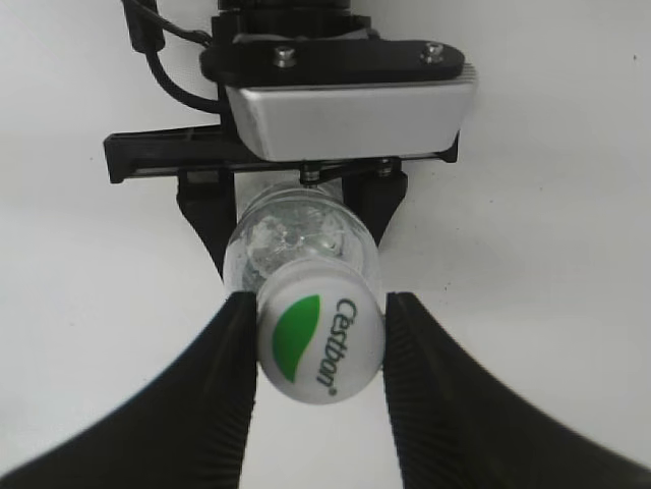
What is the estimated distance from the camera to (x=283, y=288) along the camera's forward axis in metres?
0.112

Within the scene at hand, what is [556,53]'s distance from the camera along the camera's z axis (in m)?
0.288

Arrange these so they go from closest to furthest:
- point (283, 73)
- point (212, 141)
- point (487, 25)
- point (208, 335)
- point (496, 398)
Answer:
point (496, 398), point (208, 335), point (283, 73), point (212, 141), point (487, 25)

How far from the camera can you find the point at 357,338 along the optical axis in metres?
0.111

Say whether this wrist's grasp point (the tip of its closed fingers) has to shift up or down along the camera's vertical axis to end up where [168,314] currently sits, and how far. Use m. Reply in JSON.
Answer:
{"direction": "down", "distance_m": 0.026}

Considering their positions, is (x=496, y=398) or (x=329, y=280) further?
(x=329, y=280)

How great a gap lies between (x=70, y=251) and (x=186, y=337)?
0.270 ft

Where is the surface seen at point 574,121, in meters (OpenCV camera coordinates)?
(0.143, -0.061, 0.293)

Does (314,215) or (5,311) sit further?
(5,311)

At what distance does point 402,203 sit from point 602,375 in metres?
0.165

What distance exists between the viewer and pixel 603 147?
295 millimetres

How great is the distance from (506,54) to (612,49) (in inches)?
2.44

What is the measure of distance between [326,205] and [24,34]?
8.35 inches

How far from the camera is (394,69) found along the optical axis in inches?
5.60

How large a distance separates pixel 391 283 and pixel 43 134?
0.214 m

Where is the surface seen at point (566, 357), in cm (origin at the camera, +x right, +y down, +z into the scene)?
(14.6, 8.1, 30.9)

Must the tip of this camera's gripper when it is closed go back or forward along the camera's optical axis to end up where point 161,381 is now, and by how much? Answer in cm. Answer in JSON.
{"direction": "back", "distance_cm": 3.9}

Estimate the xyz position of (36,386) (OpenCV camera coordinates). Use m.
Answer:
(-0.171, 0.094, 0.295)

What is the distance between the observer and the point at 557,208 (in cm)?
29.8

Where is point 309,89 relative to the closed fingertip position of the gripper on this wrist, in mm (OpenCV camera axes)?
(-4, -63, 17)

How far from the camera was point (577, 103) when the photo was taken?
0.957ft

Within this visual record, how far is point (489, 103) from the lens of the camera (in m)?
0.290

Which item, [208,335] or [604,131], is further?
[604,131]

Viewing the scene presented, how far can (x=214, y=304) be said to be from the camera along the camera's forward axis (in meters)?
0.295

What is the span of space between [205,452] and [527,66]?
11.07 inches

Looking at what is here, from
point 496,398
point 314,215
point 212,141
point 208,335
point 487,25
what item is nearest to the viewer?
point 496,398

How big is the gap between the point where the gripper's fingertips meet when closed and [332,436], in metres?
0.213
